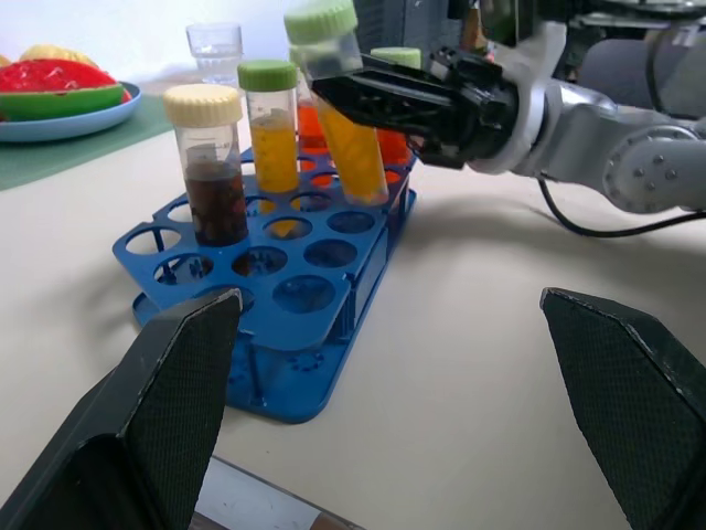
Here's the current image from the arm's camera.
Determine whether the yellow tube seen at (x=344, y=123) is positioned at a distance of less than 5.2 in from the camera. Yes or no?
No

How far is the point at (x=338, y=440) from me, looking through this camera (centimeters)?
18.3 cm

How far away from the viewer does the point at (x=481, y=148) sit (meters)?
0.256 m

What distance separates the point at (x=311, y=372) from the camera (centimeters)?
20.8 cm

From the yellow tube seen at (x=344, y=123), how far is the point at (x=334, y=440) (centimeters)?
16.4 cm

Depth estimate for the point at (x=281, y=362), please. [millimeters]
212 mm

